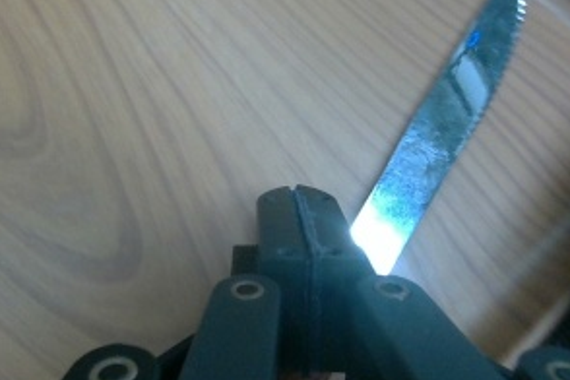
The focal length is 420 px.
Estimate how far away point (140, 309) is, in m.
0.112
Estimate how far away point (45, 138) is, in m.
0.121
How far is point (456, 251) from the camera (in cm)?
11.0
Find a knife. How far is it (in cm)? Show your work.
Position in the image: (443, 130)
Edge pixels: (421, 102), (472, 133)
Size in the image = sqrt((472 - 421)^2 + (133 - 102)^2) = 60 px
Real size ≈ 1.6 cm
Distance from the camera = focal length * real size / size in the image = 420 * 1.6 / 60 = 11.2 cm
